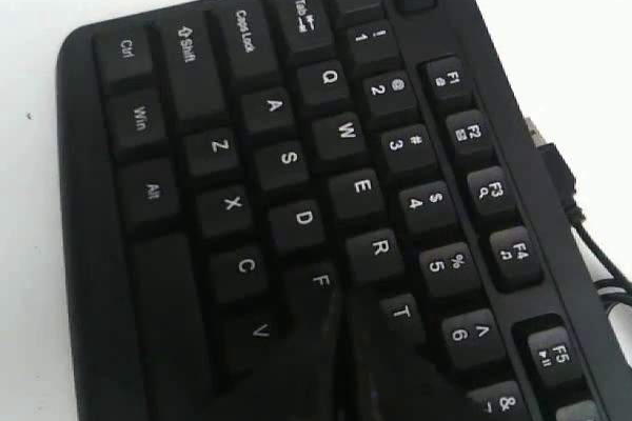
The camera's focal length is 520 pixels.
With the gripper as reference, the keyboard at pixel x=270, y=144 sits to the left.
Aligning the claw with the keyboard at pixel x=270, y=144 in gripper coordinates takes 2 cm left and 4 cm up.
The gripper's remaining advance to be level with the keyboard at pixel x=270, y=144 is 5 cm.
